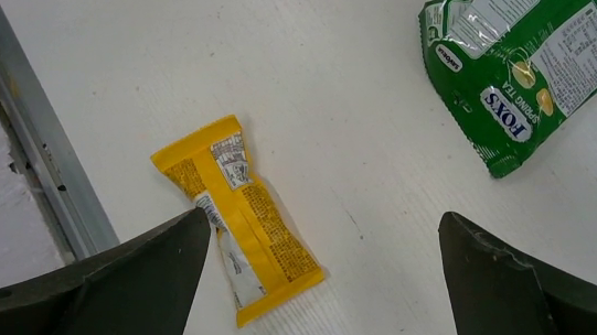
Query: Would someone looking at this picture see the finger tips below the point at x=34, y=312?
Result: No
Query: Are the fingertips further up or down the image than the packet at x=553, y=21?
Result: Down
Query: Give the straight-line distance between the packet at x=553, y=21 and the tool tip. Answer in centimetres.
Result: About 22.5 cm
